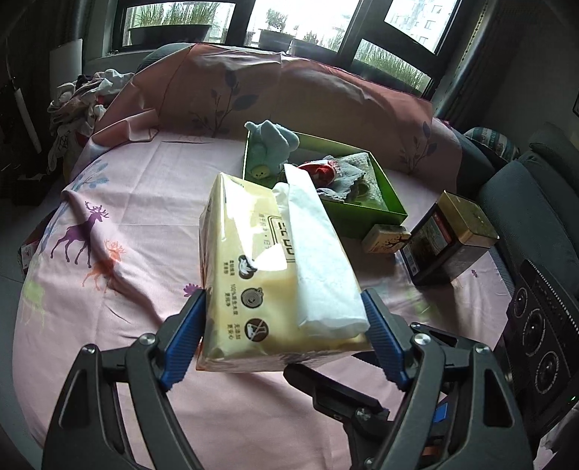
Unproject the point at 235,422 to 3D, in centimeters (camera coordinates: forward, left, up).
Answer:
(16.3, 5.2, -18.3)

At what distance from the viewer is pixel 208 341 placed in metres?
0.082

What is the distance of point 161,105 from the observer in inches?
17.07

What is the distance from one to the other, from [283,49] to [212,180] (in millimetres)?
1102

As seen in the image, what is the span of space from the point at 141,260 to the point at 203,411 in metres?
0.191

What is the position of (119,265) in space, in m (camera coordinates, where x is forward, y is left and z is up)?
(0.216, 0.201, -0.037)

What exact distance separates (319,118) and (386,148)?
22.4 cm

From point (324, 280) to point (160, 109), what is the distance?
1.914 ft

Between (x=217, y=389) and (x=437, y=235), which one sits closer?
(x=217, y=389)

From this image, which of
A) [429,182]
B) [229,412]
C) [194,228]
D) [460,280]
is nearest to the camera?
[229,412]

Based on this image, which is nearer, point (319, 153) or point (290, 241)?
point (290, 241)

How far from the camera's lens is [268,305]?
0.295 ft

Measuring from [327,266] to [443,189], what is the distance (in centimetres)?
82.3

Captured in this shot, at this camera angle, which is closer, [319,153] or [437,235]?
[437,235]

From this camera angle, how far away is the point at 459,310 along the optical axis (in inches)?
13.20

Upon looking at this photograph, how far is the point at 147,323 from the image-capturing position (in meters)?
0.202

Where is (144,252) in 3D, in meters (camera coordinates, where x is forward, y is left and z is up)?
(0.252, 0.187, -0.023)

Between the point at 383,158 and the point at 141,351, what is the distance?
2.300ft

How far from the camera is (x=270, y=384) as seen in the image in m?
0.199

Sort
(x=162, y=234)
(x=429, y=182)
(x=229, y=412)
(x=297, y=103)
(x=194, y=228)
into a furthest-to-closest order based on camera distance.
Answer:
1. (x=429, y=182)
2. (x=297, y=103)
3. (x=194, y=228)
4. (x=162, y=234)
5. (x=229, y=412)

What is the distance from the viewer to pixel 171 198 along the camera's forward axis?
320mm

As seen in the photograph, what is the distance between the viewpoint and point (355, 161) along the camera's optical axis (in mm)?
412

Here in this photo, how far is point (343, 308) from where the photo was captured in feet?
0.293
